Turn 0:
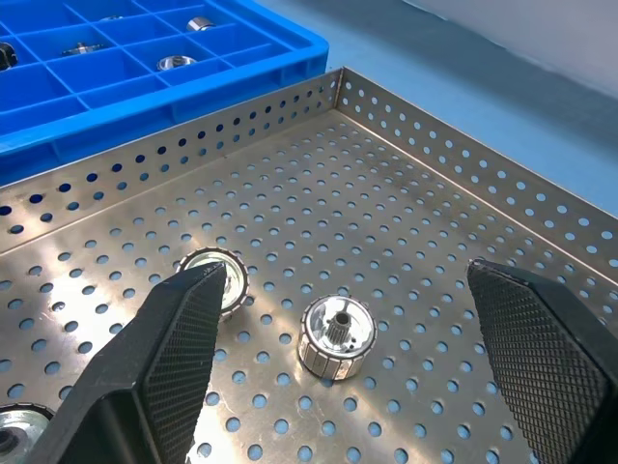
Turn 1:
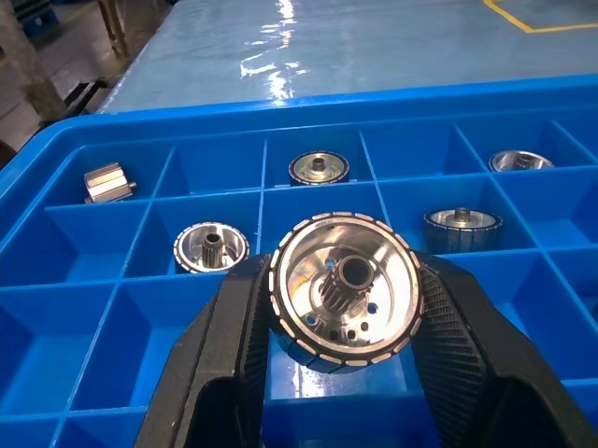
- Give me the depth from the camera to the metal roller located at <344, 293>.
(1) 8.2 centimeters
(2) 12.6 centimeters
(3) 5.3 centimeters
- 1
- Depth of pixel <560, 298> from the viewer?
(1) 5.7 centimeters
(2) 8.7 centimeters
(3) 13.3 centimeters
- 3
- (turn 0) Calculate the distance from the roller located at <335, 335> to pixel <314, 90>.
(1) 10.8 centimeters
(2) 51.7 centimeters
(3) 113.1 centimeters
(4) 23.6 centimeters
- 4
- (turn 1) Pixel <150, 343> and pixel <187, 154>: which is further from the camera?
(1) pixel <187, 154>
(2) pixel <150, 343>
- 1
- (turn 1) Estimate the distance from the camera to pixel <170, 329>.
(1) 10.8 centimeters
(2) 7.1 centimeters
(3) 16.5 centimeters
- 3
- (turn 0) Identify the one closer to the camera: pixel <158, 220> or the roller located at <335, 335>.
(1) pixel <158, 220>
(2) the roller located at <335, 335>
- 2
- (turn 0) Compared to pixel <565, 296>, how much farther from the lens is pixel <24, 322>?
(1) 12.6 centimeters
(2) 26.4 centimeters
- 1
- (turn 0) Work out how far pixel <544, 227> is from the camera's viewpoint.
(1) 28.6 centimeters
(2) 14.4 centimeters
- 1
